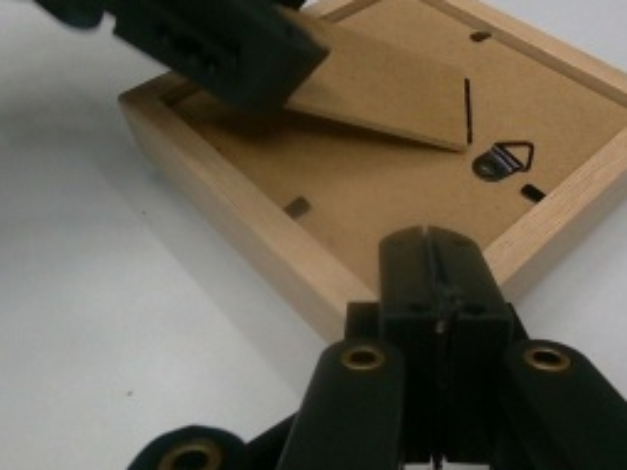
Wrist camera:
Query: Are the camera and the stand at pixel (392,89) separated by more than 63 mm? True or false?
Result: True.
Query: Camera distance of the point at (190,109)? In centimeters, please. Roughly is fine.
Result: 16 cm.
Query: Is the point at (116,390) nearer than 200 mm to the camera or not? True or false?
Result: True.
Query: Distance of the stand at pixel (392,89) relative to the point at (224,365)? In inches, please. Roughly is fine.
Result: 3 in.
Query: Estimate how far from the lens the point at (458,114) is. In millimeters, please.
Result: 150 mm.
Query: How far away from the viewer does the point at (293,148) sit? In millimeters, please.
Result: 150 mm.
